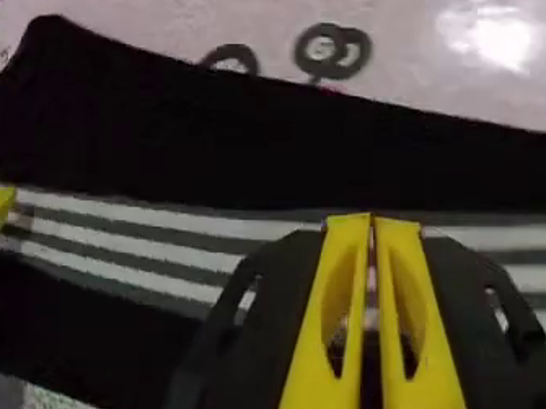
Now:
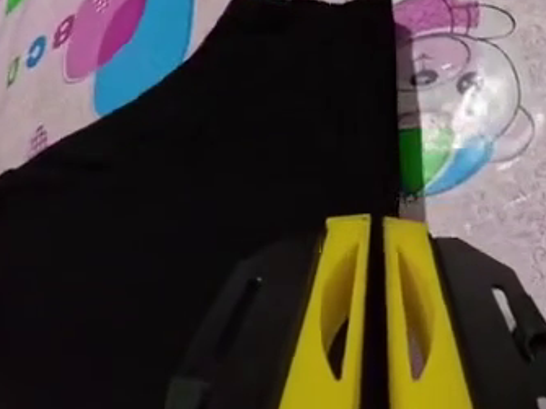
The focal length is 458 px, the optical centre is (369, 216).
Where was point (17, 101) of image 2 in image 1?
out of view
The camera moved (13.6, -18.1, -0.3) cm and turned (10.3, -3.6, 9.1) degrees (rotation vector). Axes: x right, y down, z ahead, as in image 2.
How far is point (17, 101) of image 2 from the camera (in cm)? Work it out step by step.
In image 1: out of view, so can't triangulate
Depth ≈ 48.4 cm
